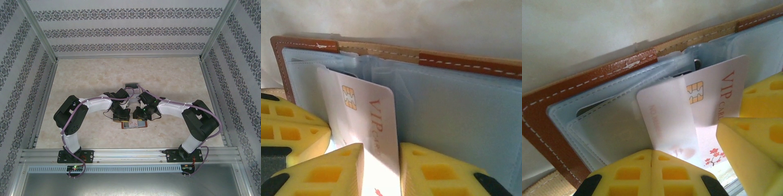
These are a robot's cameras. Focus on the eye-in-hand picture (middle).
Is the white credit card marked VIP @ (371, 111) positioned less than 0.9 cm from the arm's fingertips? nope
